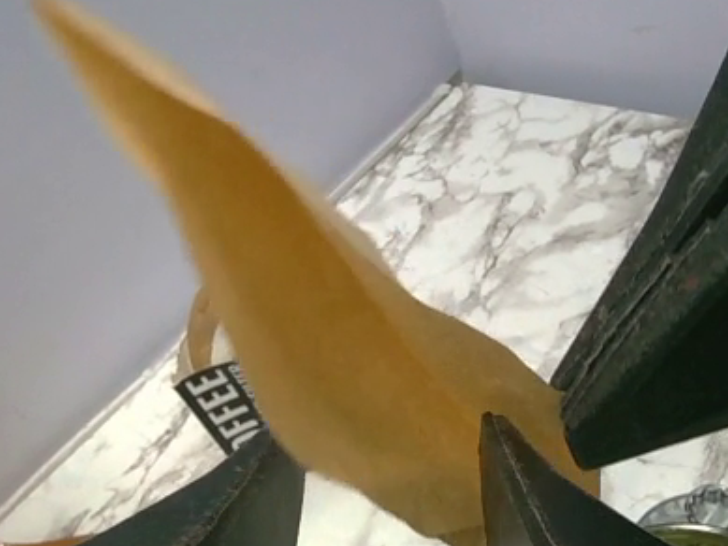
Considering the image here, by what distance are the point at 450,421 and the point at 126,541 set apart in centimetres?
7.6

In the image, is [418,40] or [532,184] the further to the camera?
[418,40]

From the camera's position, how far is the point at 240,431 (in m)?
0.561

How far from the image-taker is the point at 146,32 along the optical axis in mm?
673

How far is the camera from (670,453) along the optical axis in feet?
1.658

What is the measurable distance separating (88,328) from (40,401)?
0.259 ft

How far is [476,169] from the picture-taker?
82.6 centimetres

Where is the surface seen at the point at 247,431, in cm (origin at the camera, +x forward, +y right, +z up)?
(56.2, -8.8, -12.1)

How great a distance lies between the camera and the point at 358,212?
83.6 cm

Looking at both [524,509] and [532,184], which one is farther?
[532,184]

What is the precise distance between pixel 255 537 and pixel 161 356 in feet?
2.247

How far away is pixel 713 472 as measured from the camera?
1.586ft

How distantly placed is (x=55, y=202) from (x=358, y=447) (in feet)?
1.909

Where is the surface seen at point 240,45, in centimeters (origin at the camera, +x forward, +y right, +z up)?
(74.7, -11.8, 22.0)

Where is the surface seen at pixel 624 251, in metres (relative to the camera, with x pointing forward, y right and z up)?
(0.663, 0.240, 0.020)

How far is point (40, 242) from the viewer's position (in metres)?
0.651

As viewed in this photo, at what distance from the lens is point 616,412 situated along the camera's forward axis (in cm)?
11.6

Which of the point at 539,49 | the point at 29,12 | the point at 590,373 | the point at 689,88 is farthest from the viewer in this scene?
the point at 539,49

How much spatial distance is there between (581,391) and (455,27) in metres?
0.918

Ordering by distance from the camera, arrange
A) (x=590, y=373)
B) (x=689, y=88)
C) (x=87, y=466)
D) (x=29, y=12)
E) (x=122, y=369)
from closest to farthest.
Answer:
(x=590, y=373) → (x=29, y=12) → (x=87, y=466) → (x=122, y=369) → (x=689, y=88)

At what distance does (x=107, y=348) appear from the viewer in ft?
2.381

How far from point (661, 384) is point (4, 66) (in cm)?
60.5
